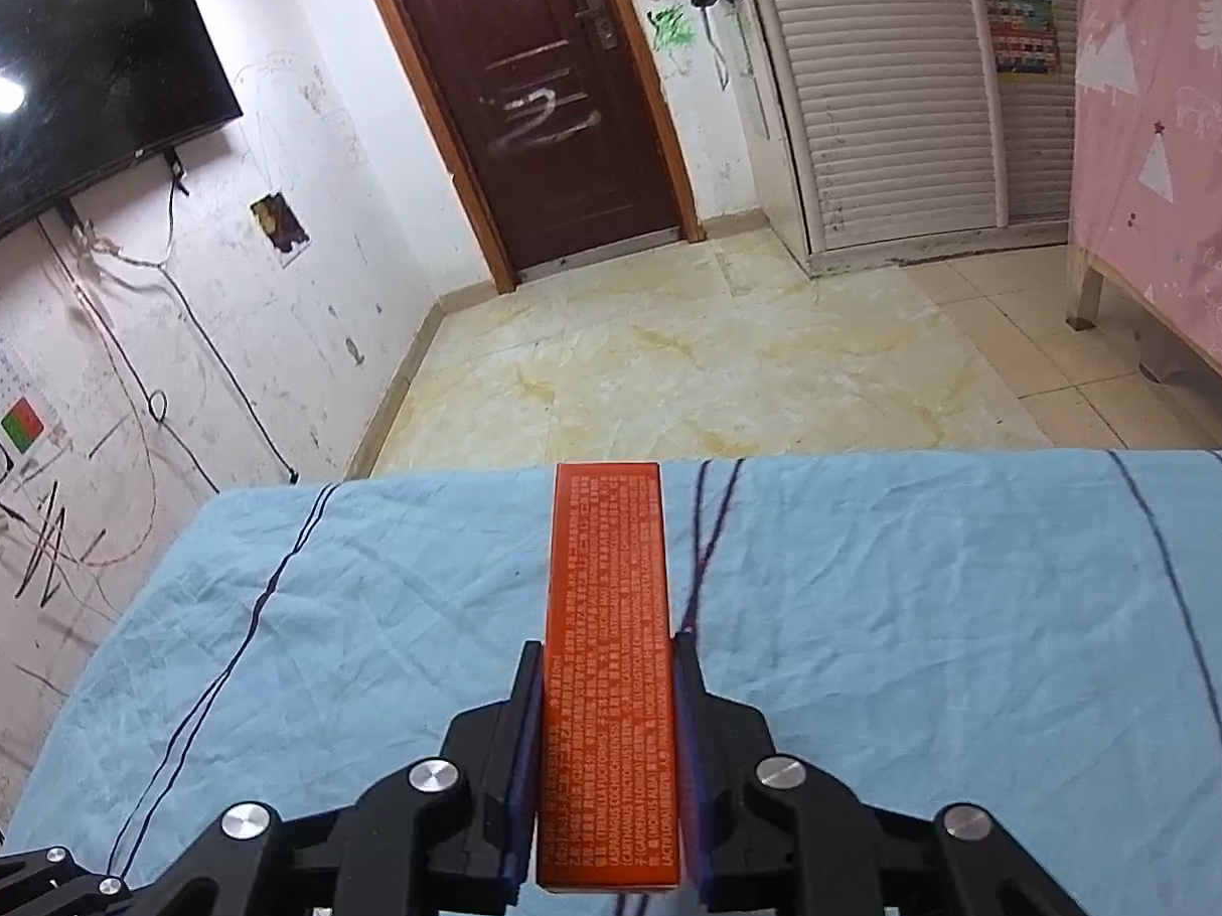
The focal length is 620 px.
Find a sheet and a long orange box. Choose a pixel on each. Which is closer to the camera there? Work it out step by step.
Sheet: pixel (939, 626), depth ≈ 16.1 cm
Long orange box: pixel (609, 812), depth ≈ 9.5 cm
Depths: 9.5 < 16.1
Closer to the camera: long orange box
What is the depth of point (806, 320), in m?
1.71
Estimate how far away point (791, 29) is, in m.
1.32
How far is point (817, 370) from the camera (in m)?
1.52
